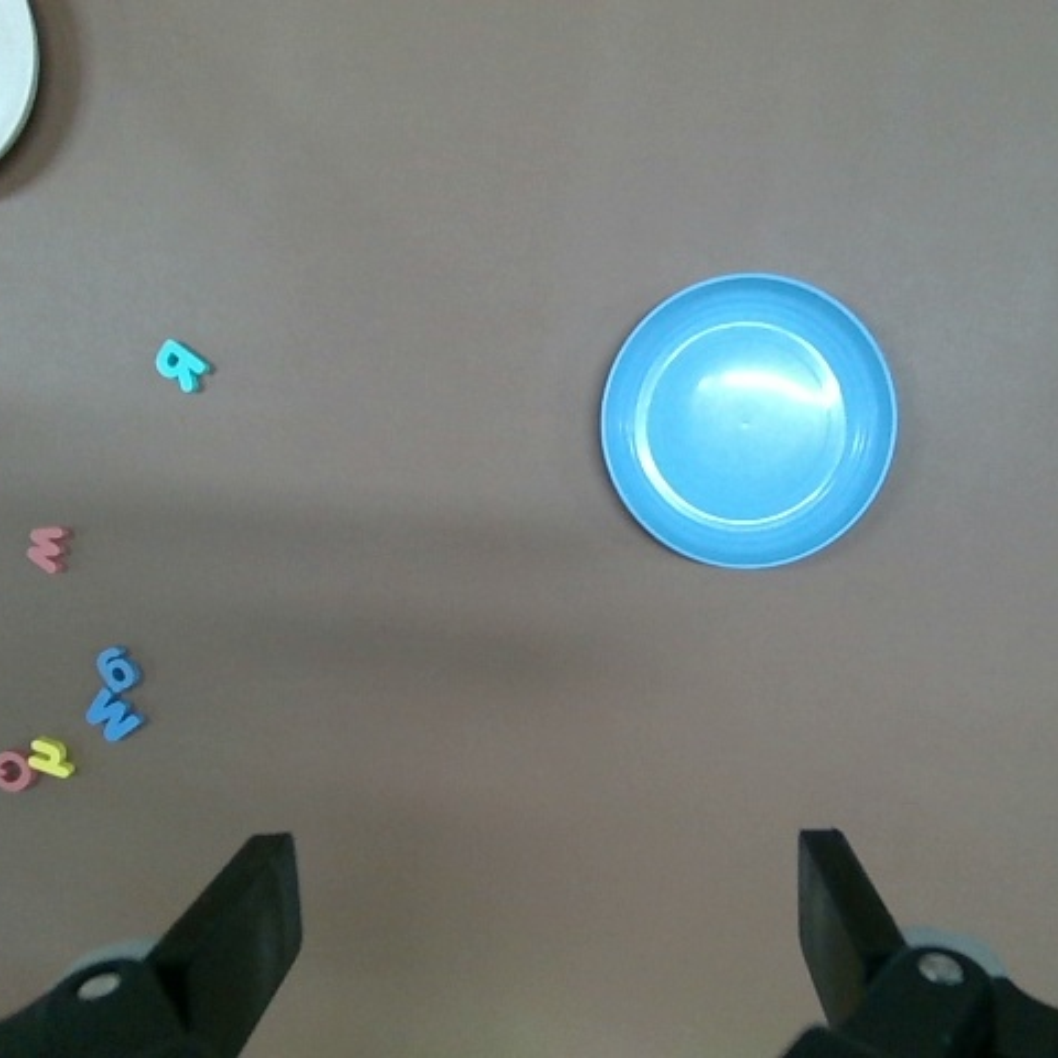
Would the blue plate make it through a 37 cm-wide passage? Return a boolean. True
